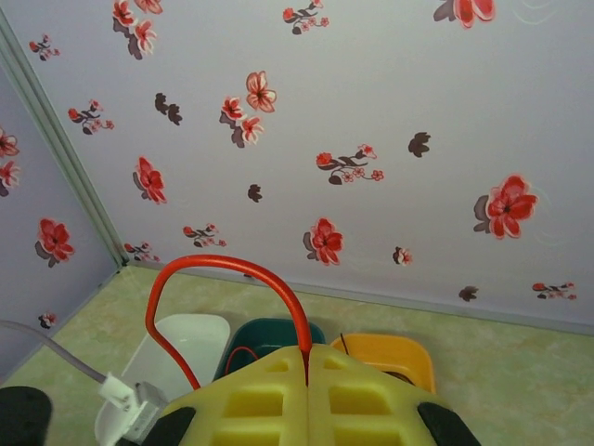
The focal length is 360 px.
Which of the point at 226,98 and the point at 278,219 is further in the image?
the point at 278,219

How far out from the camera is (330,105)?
1.922 feet

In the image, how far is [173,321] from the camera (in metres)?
0.697

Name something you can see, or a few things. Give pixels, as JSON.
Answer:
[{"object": "red cable", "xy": [218, 265]}]

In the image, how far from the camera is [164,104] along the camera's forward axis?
0.693 m

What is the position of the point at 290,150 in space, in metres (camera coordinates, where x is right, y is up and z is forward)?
(-0.016, 0.133, 0.656)

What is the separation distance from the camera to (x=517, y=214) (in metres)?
0.579

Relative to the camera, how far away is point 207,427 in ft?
0.191

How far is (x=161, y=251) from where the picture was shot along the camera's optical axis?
953 millimetres

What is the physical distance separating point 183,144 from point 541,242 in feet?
2.225

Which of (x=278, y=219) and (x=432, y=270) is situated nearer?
(x=432, y=270)

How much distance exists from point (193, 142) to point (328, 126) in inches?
11.13

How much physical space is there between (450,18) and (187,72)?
430mm

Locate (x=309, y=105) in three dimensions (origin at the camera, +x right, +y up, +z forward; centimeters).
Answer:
(1.6, 19.5, 59.7)

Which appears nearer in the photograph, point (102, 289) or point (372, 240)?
point (372, 240)

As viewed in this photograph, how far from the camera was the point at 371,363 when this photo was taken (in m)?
0.614

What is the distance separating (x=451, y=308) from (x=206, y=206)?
55.6cm

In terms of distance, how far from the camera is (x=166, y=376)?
65.8 cm
